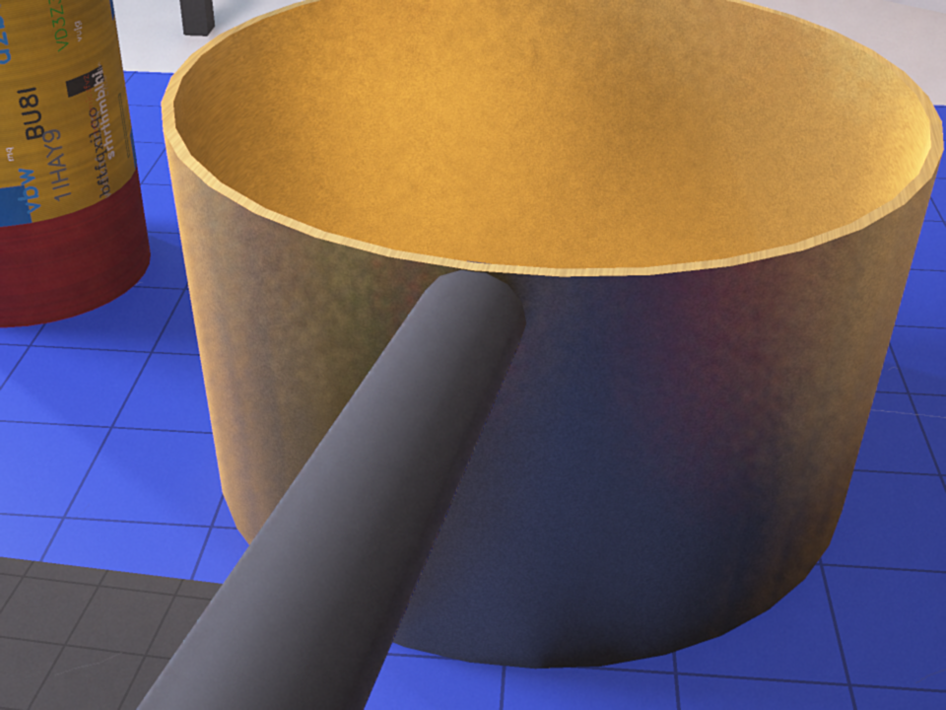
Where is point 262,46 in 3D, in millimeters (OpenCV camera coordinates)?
(-63, -93, 365)

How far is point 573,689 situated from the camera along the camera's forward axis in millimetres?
299

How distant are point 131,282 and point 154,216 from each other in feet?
0.190

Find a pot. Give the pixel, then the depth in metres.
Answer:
(618, 383), 0.254 metres

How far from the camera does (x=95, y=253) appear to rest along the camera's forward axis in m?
0.433

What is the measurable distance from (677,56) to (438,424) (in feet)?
0.840

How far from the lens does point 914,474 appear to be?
0.371m

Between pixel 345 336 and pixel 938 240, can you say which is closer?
pixel 345 336

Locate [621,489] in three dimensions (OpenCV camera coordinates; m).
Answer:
(0.033, 0.030, 0.271)

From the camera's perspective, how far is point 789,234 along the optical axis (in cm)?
39.5

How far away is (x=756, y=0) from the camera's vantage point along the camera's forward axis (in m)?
3.463

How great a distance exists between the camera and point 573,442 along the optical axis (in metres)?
0.262

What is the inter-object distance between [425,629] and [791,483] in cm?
9.7

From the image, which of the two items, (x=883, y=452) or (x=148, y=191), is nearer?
(x=883, y=452)

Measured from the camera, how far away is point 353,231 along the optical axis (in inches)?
16.79

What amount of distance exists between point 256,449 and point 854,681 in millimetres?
161

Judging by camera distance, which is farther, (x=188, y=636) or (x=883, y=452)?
(x=883, y=452)

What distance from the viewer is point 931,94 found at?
2.886 metres
